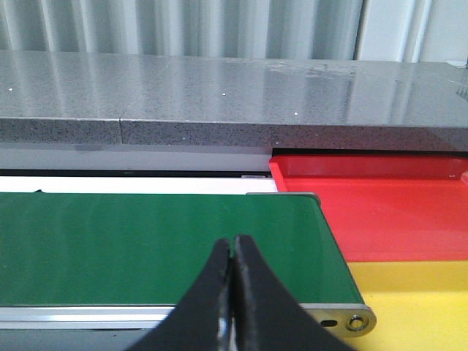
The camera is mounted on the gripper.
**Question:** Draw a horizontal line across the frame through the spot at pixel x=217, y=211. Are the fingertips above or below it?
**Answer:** The fingertips appear below the spot at pixel x=217, y=211 in the frame.

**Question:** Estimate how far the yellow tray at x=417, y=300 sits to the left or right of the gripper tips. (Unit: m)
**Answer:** From here, 0.169 m right.

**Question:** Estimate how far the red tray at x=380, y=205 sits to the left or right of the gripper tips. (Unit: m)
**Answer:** From here, 0.196 m right.

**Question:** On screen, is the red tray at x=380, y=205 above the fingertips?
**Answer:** Yes.

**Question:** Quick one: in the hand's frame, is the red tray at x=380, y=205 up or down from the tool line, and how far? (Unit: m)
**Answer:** Move 0.151 m down.

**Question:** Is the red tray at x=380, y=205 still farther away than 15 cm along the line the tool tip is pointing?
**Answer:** Yes.

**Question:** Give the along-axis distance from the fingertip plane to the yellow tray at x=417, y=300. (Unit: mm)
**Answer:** Roughly 178 mm.

